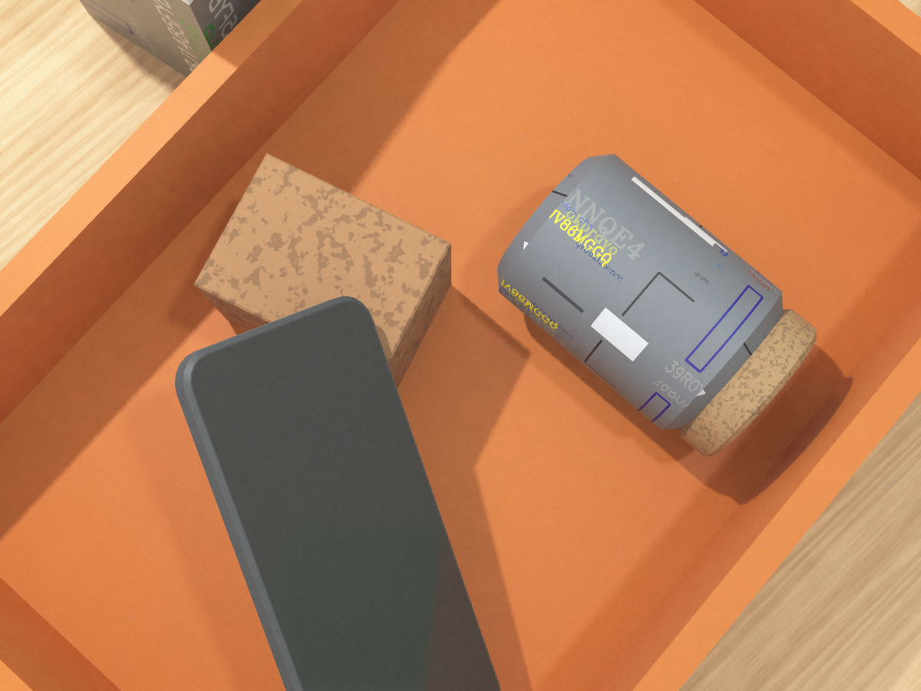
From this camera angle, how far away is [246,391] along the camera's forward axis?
0.363 metres

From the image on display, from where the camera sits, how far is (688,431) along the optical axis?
428mm

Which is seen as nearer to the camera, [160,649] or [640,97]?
[160,649]

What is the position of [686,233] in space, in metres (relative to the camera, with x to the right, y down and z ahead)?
(0.079, -0.039, 0.422)

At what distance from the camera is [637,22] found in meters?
0.500

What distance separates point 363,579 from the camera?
383 millimetres

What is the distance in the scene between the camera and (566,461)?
1.536ft

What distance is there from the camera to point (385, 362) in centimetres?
40.1

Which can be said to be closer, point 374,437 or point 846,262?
point 374,437

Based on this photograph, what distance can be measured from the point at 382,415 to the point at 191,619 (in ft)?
0.416

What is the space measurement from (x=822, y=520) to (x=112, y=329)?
289 millimetres

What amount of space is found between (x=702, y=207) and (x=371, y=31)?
0.155 m

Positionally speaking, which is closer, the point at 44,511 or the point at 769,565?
the point at 769,565

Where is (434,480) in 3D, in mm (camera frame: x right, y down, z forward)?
(-10, 52, 467)

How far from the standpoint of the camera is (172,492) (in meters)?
0.465

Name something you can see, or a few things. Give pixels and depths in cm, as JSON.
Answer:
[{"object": "jar", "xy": [654, 304], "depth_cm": 41.2}]

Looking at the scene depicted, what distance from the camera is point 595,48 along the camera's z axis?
0.498 meters

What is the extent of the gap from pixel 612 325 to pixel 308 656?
151 millimetres
